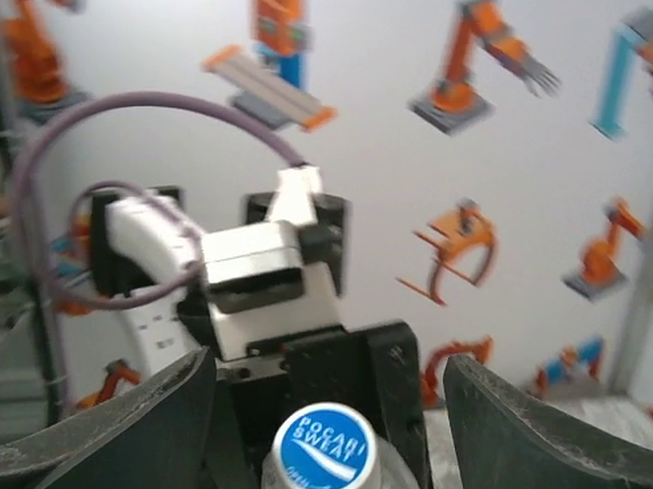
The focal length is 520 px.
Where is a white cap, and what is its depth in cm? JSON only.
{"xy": [325, 445], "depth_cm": 14.1}
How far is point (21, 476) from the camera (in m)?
0.06
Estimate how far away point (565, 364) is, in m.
1.01
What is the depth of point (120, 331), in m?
0.85
